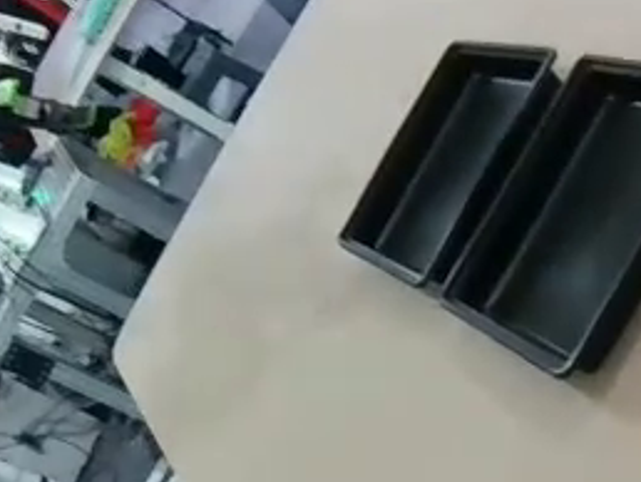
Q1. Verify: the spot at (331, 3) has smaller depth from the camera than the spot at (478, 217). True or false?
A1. False

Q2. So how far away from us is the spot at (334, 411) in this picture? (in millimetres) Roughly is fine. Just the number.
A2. 655

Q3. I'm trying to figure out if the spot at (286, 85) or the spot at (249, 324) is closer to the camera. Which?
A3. spot at (249, 324)

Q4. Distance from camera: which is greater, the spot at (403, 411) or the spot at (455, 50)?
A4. spot at (455, 50)

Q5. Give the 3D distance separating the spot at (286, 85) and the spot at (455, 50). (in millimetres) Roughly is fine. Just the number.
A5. 388

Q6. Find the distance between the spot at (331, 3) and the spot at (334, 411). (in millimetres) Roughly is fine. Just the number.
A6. 590

